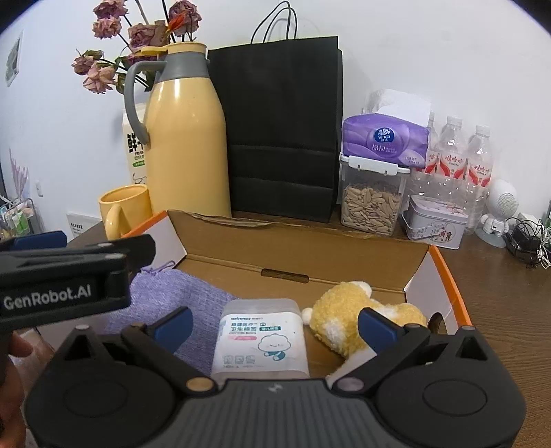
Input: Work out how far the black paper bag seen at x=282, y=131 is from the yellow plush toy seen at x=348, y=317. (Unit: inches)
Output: 13.2 inches
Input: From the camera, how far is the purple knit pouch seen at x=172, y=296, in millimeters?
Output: 206 millimeters
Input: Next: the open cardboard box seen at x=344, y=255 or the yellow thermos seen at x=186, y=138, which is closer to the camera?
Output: the open cardboard box
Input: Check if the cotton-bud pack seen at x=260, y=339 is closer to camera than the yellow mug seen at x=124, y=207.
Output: yes
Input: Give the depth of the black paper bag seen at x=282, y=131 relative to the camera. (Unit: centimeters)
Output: 40.5 centimeters
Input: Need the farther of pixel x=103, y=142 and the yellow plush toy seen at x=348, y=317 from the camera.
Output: pixel x=103, y=142
